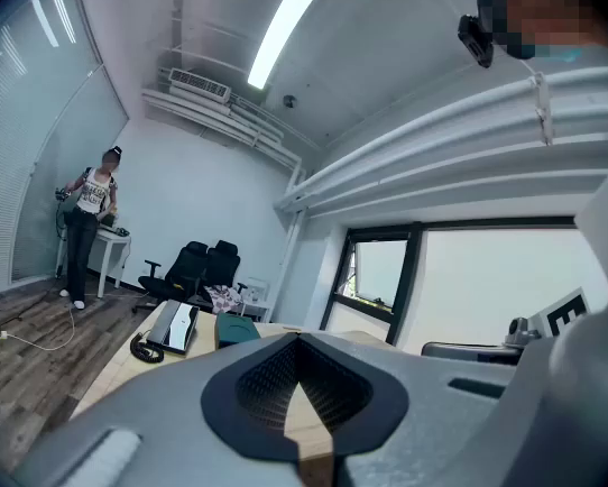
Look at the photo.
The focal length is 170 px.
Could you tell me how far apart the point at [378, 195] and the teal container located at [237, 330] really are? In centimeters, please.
168.6 cm.

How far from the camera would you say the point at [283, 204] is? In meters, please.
2.792 m.

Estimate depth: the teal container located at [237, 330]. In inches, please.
21.1 in.

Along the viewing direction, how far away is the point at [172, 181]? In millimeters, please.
2108 mm.

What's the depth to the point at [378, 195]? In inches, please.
64.3 in.

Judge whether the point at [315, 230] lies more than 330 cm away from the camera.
No.

